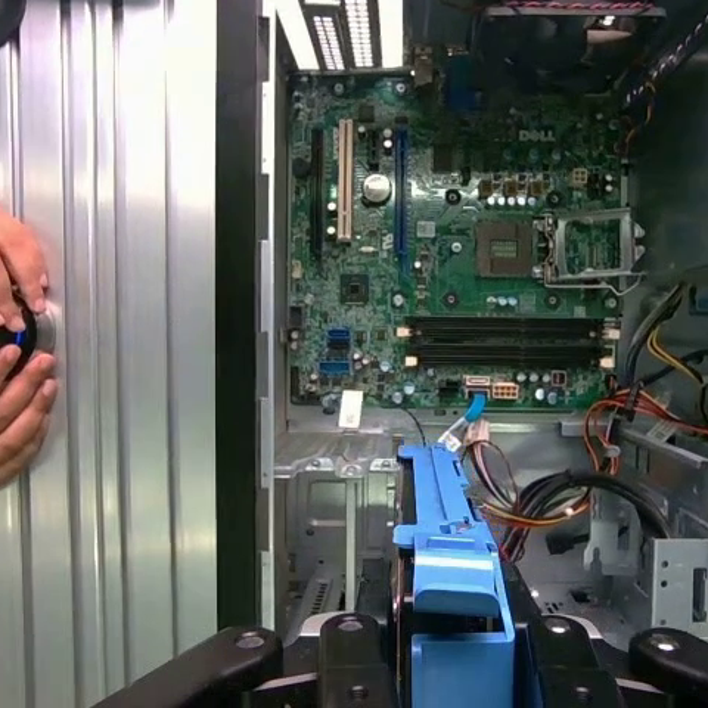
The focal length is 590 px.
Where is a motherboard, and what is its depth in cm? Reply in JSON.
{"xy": [465, 251], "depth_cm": 43.0}
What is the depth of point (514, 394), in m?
0.425
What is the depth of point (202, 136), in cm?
44.3
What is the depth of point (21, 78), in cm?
44.1
